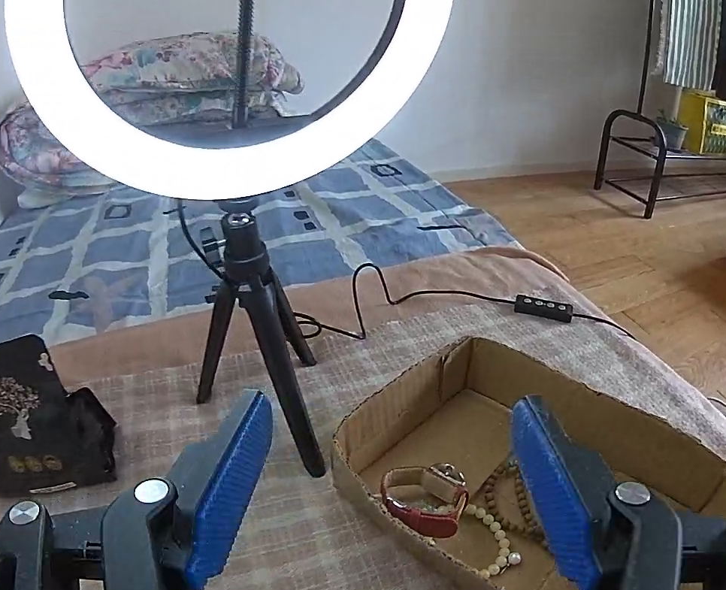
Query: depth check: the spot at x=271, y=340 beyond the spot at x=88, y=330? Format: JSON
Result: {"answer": false}
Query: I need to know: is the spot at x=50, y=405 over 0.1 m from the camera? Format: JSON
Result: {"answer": true}
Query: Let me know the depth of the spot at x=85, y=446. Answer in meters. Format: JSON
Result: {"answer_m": 0.294}
